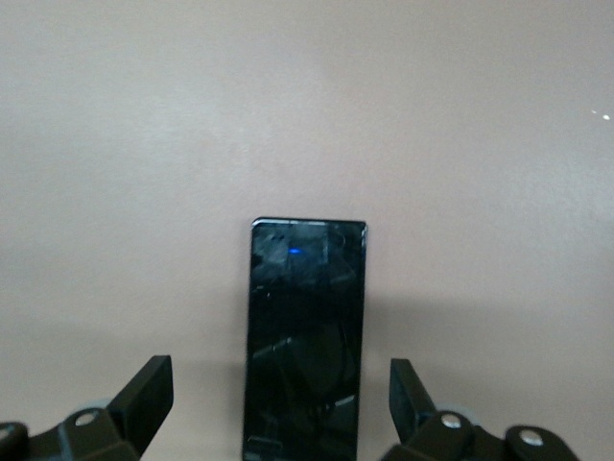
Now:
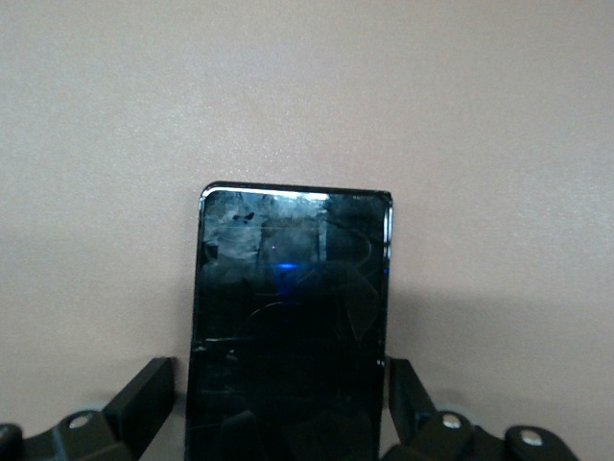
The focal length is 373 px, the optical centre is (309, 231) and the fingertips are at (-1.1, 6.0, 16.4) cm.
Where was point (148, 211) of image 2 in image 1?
[216, 235]
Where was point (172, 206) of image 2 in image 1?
[232, 230]
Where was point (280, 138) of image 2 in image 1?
[298, 187]
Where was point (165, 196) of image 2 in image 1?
[227, 224]
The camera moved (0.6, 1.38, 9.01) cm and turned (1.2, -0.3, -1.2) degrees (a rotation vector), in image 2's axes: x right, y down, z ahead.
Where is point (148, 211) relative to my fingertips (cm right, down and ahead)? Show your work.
In image 1: (216, 235)
Lens distortion: small
Corrected for the turn = (216, 235) rotated by (-1.2, 0.3, 1.2) degrees = (218, 241)
Shift in x = 218 − 148 = 70 px
Pixels from centre = 218 − 309 = -91 px
Depth = (focal length × move right − pixels from centre × move ahead) / shift = (373 × 0.6 − (-91) × 9.01) / 70 = (223.8 − (-819.91)) / 70 = 1043.71 / 70 = 14.9 cm
Right of the camera = (x − centre x) × depth / focal length = (148 − 309) × 14.9 / 373 = -6.4 cm
Down from the camera = (y − centre y) × depth / focal length = (211 − 231) × 14.9 / 373 = -0.8 cm
Offset = (right, down, depth) − fingertips = (-6.4, -0.8, 14.9) − (-1.1, 6.0, 16.4) = (-5.3, -6.8, -1.5) cm
Is that point where the fingertips would close? no
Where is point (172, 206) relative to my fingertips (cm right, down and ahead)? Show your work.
In image 1: (232, 230)
Lens distortion: small
Corrected for the turn = (232, 230) rotated by (-1.2, 0.3, 1.2) degrees = (234, 236)
Shift in x = 234 − 172 = 62 px
Pixels from centre = 234 − 309 = -75 px
Depth = (focal length × move right − pixels from centre × move ahead) / shift = (373 × 0.6 − (-75) × 9.01) / 62 = (223.8 − (-675.75)) / 62 = 899.55 / 62 = 14.5 cm
Right of the camera = (x − centre x) × depth / focal length = (172 − 309) × 14.5 / 373 = -5.3 cm
Down from the camera = (y − centre y) × depth / focal length = (206 − 231) × 14.5 / 373 = -1.0 cm
Offset = (right, down, depth) − fingertips = (-5.3, -1.0, 14.5) − (-1.1, 6.0, 16.4) = (-4.2, -7.0, -1.9) cm
Is that point where the fingertips would close? no
